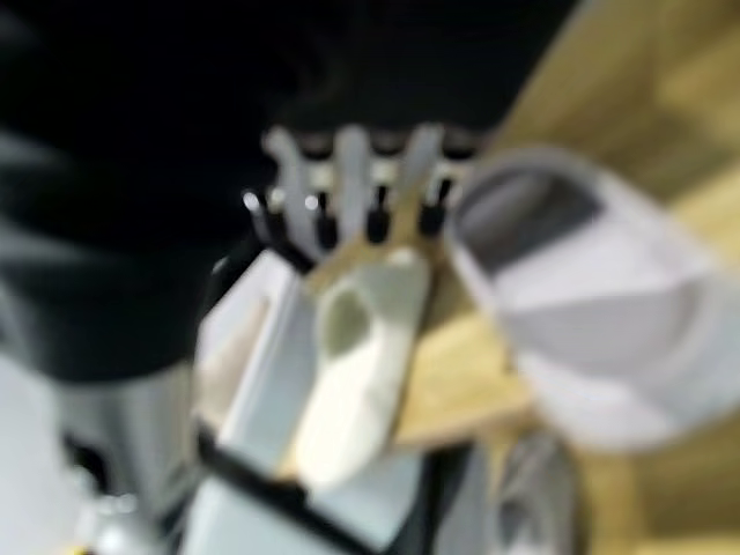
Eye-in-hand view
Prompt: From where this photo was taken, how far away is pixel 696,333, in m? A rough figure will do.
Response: Its depth is about 0.11 meters.

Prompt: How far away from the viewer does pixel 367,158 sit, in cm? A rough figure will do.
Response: Looks like 23 centimeters.

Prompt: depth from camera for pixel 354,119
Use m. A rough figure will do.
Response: I'd say 0.08 meters.

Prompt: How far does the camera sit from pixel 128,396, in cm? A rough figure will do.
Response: The camera is 12 centimeters from pixel 128,396.

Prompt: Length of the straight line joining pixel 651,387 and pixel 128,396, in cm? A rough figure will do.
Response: It's about 17 centimeters.

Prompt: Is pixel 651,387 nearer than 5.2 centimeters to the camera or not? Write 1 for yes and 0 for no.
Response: 0

